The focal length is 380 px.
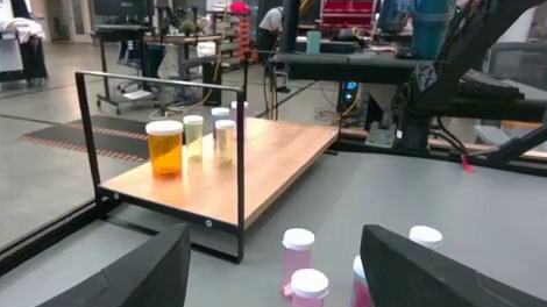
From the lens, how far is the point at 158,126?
472mm

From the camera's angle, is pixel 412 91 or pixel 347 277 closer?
pixel 347 277

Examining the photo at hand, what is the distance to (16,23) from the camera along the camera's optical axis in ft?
12.222

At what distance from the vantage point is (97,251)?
40.4 centimetres

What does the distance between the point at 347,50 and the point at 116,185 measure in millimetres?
818

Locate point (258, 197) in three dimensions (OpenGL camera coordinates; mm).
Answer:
(-19, -54, -460)

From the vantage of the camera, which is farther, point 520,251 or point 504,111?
point 504,111

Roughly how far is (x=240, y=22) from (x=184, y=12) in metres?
0.667

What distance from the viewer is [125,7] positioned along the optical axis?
3.009 metres

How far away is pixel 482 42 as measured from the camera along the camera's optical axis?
578 millimetres

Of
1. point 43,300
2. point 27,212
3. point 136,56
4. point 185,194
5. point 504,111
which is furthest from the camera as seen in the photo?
point 136,56

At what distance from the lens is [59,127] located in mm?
3070

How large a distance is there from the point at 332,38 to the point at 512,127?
1.750 feet

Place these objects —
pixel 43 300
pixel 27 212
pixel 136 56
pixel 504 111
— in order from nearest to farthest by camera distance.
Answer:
pixel 43 300 → pixel 504 111 → pixel 27 212 → pixel 136 56

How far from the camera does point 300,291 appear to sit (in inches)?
10.53

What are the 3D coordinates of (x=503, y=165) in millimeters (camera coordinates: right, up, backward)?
(404, -23, -695)

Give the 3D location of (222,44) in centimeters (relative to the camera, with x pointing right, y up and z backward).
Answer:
(-55.8, 117.3, -411.8)

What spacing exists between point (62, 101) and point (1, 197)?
1.953 m

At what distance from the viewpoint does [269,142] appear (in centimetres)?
64.8

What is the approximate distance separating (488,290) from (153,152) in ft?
1.487

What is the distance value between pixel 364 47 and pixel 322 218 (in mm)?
745

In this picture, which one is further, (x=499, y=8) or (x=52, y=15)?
(x=52, y=15)

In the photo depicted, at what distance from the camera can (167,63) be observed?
12.831 ft
